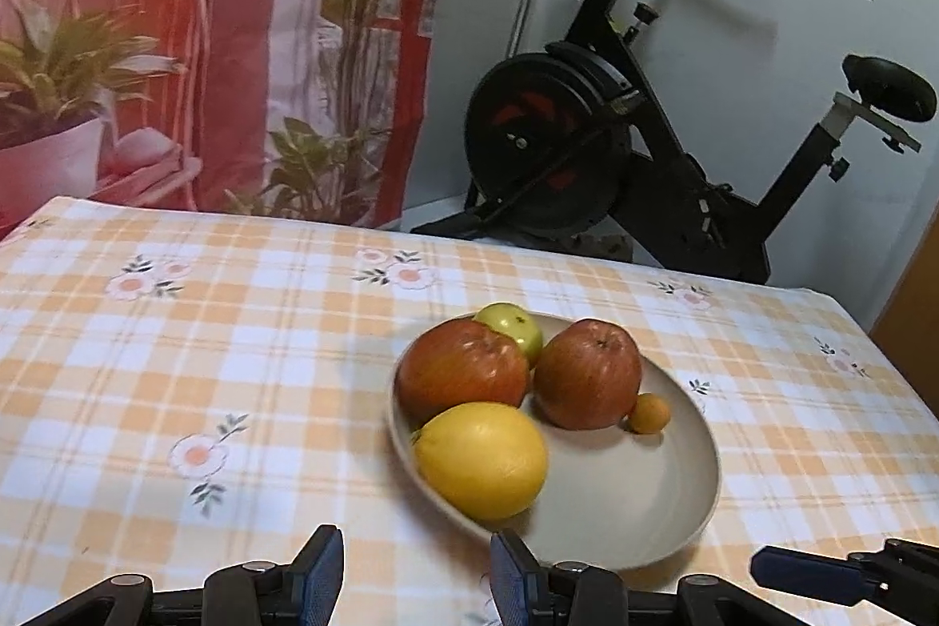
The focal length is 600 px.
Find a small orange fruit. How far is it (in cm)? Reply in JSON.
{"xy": [650, 414], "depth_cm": 34.2}
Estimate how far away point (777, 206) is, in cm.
101.2
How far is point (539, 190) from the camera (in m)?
1.420
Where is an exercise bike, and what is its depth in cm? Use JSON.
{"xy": [626, 130], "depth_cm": 119.7}
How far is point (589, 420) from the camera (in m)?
0.331
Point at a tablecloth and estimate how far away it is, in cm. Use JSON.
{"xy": [106, 418], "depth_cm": 30.8}
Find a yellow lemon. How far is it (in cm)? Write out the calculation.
Pixel: (480, 462)
Endpoints: (444, 411), (527, 510)
Apparent size = √((527 - 444)² + (510 - 411)²) = 129 px
Actual size ≈ 6.0 cm
Depth = focal length · actual size / apparent size = 600 · 6.0 / 129 = 27.9 cm
